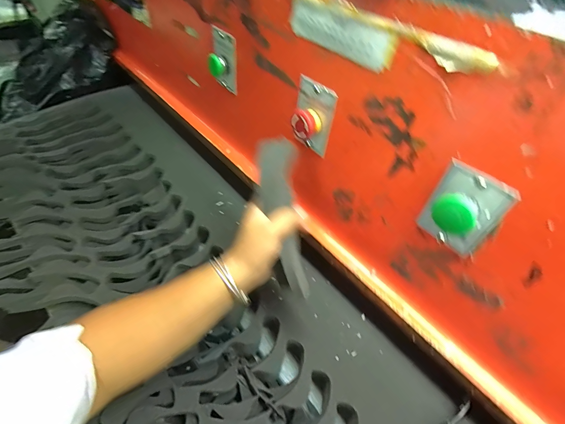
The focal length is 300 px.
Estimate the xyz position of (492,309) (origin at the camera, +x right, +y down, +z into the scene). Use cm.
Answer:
(22.5, 10.5, 32.4)

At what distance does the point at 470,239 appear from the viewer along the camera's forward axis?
307 millimetres

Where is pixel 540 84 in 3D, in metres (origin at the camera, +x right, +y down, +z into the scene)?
(0.185, -0.091, 0.217)

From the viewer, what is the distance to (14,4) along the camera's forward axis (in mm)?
1010

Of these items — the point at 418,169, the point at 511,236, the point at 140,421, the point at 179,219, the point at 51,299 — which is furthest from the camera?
the point at 179,219

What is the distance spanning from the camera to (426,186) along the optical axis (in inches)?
12.70

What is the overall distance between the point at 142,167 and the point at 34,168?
0.195m

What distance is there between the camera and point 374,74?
1.041 feet

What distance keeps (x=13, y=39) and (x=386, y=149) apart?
1.617 meters

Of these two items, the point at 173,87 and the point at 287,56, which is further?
the point at 173,87

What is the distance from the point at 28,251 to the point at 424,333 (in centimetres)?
61.8

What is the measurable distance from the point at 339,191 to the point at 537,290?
0.240 meters

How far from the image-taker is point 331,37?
1.096 feet

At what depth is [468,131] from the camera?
266 millimetres

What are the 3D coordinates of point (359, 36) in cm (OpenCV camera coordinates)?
(7.7, -17.6, 30.3)

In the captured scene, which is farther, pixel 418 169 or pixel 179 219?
pixel 179 219

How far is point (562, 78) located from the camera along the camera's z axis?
206 mm

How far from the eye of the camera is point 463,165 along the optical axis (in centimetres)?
28.2

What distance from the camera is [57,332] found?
12.11 inches

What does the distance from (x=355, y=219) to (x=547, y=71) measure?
25.4 cm

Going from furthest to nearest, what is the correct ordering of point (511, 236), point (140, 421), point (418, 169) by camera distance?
point (140, 421) → point (418, 169) → point (511, 236)

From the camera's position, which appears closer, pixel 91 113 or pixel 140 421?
pixel 140 421

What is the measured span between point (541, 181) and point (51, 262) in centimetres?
63.8
